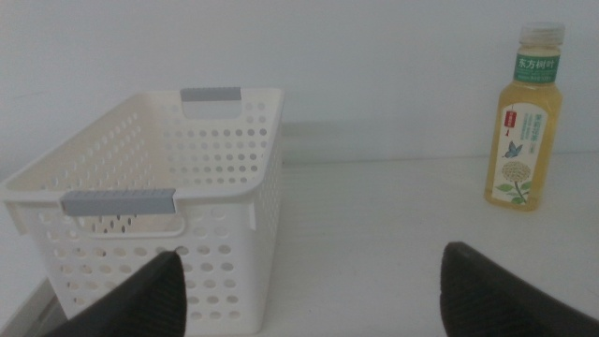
Question: How far away is the bottle from the hand's fingertips, in cm?
Answer: 41.8 centimetres.

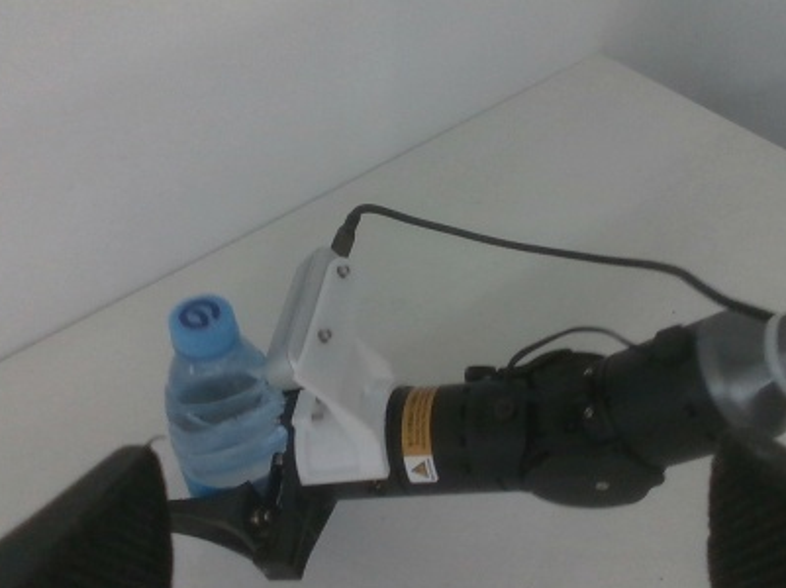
Question: How far away is the blue cap from the hand's fingertips, in cm?
Answer: 33.3 centimetres.

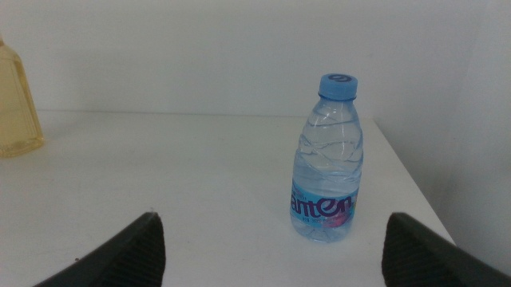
Question: How far away is the blue cap from the hand's fingertips, in cm?
Answer: 21.1 centimetres.

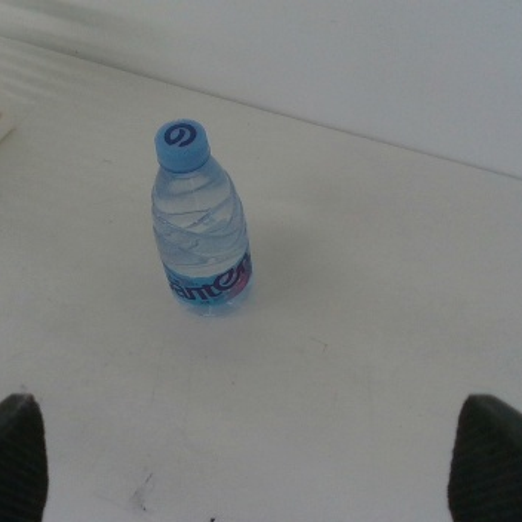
Question: How far away is the bottle from the hand's fingertips, in cm?
Answer: 32.6 centimetres.

